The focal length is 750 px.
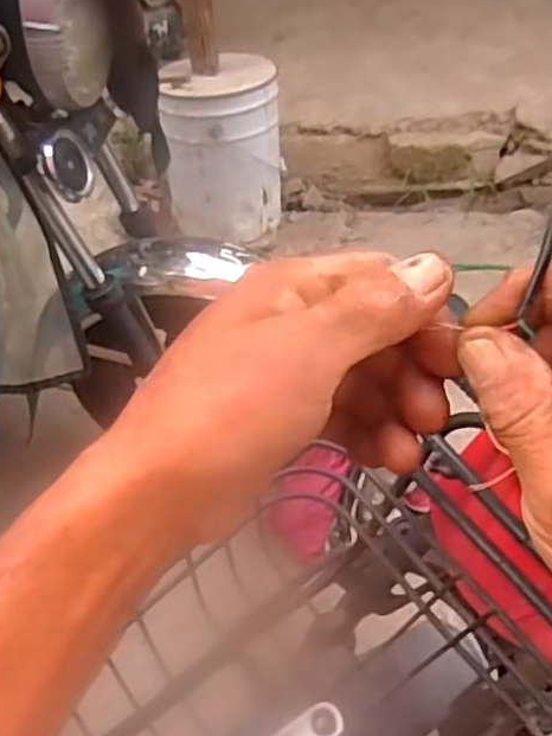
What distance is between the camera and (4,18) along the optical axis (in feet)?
2.549

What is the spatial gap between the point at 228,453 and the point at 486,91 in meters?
2.184

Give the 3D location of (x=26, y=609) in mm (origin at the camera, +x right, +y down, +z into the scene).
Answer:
(-82, 79, 236)

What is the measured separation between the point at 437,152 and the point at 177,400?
6.815 feet

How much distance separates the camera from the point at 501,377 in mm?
244

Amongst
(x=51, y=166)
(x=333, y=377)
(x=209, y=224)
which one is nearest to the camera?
(x=333, y=377)

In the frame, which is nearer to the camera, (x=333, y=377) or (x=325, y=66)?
(x=333, y=377)

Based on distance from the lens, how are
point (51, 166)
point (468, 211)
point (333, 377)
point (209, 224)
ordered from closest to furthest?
1. point (333, 377)
2. point (51, 166)
3. point (209, 224)
4. point (468, 211)

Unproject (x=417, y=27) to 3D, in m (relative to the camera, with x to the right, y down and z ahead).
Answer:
(0.449, -1.073, 2.551)

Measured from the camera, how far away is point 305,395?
0.741ft

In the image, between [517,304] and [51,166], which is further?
[51,166]

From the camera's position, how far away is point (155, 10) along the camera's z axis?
2.263 metres

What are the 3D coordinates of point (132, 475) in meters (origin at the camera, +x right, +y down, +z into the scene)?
(-0.045, 0.034, 0.231)

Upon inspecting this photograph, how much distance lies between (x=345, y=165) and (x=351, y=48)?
2.134 ft

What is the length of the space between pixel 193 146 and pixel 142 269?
2.557ft

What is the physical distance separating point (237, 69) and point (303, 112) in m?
0.568

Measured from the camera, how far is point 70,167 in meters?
0.891

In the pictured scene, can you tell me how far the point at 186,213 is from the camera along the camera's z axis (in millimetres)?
1926

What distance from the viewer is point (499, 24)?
2.477 metres

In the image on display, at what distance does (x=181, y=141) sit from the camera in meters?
1.787

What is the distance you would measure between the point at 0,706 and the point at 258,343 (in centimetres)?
15.0

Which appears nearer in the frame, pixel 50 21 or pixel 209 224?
pixel 50 21

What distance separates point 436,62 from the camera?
2357 mm
